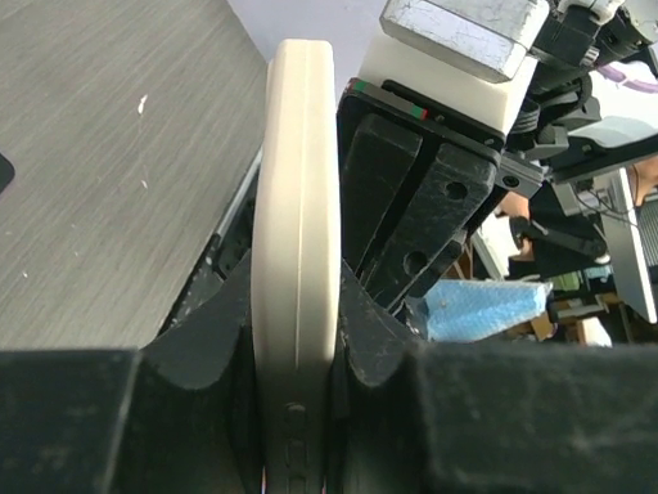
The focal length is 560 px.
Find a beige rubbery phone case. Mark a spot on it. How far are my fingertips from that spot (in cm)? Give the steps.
Where the fingertips would meet: at (290, 255), depth ≈ 14.9 cm
Beige rubbery phone case: at (296, 223), depth ≈ 8.5 cm
Ahead = object depth - fingertip depth = 8.5 - 14.9 = -6.4 cm
Right of the fingertips ≈ 0.2 cm
Down from the fingertips ≈ -1.3 cm
Straight-line distance = √(ahead² + right² + down²) = √((-6.4)² + 0.2² + (-1.3)²) = 6.5 cm
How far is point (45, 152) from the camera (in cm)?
46.2
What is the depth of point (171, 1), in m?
0.68
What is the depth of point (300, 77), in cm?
10.5
